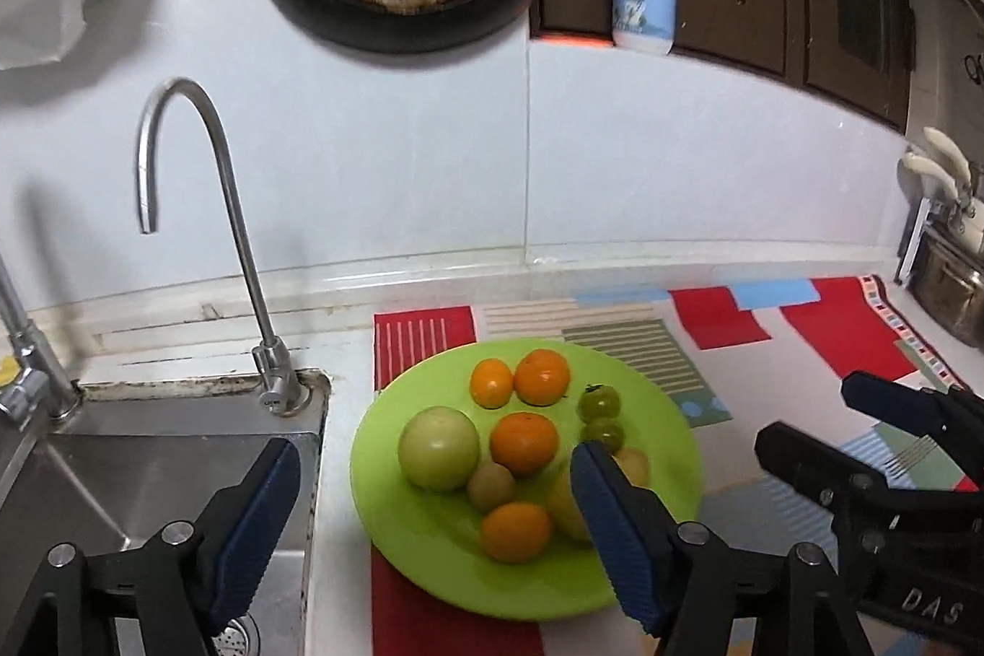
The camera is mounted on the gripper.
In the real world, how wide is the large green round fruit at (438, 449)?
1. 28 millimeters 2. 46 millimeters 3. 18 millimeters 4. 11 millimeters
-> 2. 46 millimeters
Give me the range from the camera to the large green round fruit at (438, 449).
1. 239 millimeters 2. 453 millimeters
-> 1. 239 millimeters
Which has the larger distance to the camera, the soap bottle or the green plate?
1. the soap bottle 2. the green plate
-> 1. the soap bottle
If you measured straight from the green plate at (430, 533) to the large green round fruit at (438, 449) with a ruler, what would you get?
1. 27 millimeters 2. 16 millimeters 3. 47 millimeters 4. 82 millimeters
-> 3. 47 millimeters
